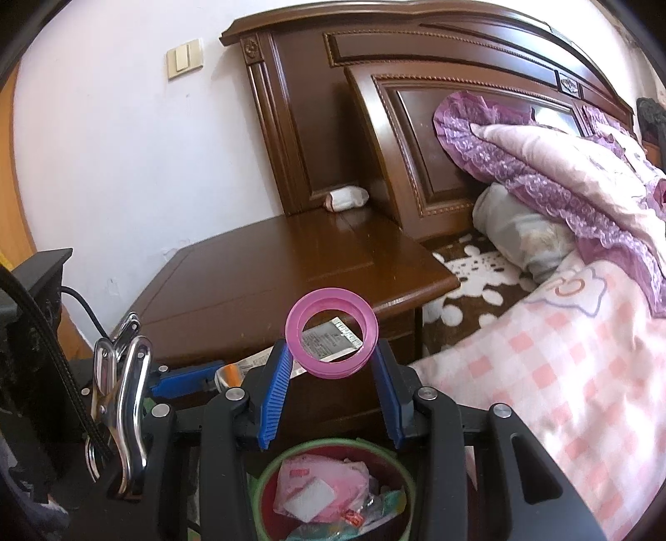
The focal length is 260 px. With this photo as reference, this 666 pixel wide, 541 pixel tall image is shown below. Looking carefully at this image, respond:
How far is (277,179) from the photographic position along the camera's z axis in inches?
19.25

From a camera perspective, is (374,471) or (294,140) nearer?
(374,471)

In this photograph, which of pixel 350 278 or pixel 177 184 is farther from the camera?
pixel 177 184

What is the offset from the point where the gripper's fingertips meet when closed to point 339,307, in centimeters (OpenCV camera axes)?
(0.2, -2.2, -0.3)

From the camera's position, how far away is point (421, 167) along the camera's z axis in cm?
36.6

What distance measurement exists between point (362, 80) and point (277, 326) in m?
0.417

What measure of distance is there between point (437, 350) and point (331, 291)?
0.670 ft

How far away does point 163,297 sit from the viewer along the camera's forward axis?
32.2cm

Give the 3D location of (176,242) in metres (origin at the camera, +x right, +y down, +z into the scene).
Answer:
(-0.388, -0.086, 0.546)

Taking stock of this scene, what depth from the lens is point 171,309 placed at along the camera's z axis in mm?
285

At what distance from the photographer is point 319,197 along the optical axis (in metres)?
0.523

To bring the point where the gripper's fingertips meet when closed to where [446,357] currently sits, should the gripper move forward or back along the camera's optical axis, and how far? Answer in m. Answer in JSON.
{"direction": "forward", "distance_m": 0.065}

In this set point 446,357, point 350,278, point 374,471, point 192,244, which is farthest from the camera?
point 192,244

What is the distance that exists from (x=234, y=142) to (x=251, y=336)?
44.9 cm

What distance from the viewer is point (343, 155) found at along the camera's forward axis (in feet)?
1.633

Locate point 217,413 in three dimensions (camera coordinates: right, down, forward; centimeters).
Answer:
(-3.5, 4.1, 6.3)

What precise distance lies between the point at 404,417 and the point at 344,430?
364 millimetres

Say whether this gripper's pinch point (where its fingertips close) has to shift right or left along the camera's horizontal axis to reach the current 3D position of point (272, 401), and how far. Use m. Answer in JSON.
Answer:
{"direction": "left", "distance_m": 0.021}

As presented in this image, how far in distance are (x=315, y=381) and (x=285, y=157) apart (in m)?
0.415

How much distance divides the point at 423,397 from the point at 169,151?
2.074 feet

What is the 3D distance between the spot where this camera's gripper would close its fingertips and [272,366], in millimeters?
43

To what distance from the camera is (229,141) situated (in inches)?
18.22

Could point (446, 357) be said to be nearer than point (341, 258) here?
Yes

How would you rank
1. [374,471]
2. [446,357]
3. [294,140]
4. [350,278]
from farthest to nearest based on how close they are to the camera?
[294,140] > [374,471] > [350,278] > [446,357]

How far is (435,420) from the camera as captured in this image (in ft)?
0.201

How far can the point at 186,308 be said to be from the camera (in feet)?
0.910

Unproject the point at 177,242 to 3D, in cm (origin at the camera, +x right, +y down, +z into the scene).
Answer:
(-38.7, -8.6, 54.7)
